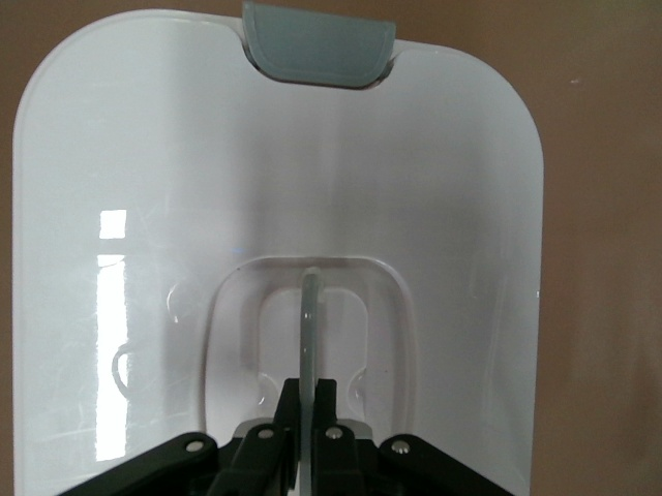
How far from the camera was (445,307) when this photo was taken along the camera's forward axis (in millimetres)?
198

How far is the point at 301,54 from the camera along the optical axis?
171 mm

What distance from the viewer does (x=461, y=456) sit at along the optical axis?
19.9 cm

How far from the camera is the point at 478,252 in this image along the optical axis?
0.198 metres

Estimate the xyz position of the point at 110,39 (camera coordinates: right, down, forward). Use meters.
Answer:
(-0.090, -0.085, 0.159)

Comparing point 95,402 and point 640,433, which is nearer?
point 95,402

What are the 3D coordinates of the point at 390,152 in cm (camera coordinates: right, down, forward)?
(2.7, -4.7, 19.0)

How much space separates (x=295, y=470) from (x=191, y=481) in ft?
0.122

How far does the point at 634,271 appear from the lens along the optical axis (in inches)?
17.69

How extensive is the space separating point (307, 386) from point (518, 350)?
0.114m

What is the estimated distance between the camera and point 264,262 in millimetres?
184

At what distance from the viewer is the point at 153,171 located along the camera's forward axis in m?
0.172

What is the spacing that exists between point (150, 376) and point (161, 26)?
14.9cm

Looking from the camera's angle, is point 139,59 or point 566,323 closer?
point 139,59

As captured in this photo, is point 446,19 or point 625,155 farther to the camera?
point 625,155

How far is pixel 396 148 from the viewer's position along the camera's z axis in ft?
0.624

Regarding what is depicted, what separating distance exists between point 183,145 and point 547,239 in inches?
15.04
